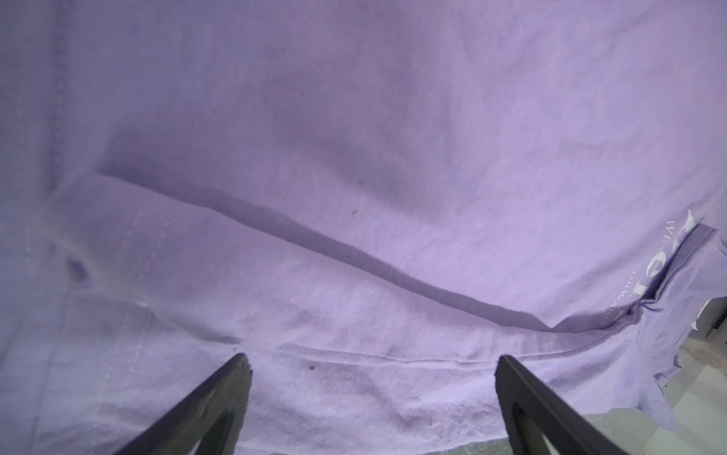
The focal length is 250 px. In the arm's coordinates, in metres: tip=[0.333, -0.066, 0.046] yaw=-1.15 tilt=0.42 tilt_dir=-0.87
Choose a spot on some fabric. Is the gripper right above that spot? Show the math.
Fabric: pixel (354, 158)
Going straight down, the gripper lands at: (344, 316)
Offset right in the image ≈ 0.009 m
Offset up in the image ≈ 0.068 m
Image right, in the arm's axes = (cos(yaw), sin(yaw)) = (cos(-1.15), sin(-1.15)) = (0.408, -0.913)
Image up, in the arm's axes = (-sin(yaw), cos(yaw)) = (0.913, 0.408)
Move = offset right * image right + offset up * image up = 0.009 * (0.408, -0.913) + 0.068 * (0.913, 0.408) = (0.066, 0.020) m
Goal = tip + move = (0.333, -0.066) + (0.066, 0.020) = (0.399, -0.046) m
Distance to move = sqrt(0.066^2 + 0.020^2) = 0.069 m
Lined up (within 0.02 m)? 0.069 >= 0.02, so no
